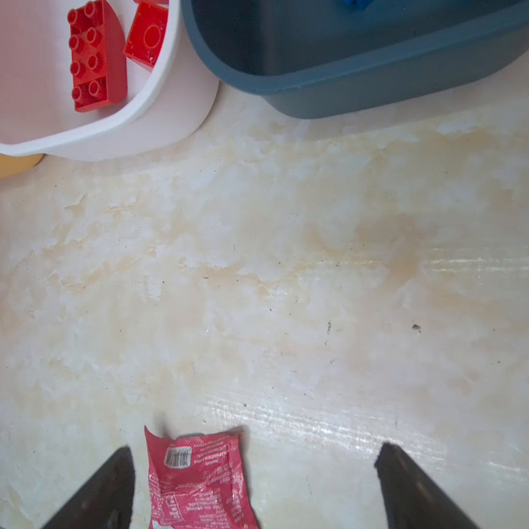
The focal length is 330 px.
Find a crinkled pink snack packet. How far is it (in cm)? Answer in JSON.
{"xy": [204, 527], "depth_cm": 21.3}
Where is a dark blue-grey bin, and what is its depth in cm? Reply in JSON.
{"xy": [428, 43], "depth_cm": 10.6}
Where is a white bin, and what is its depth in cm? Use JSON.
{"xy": [13, 35], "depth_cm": 22.9}
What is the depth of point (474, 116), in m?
0.157
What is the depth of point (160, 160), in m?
0.233
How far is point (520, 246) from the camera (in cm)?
15.2
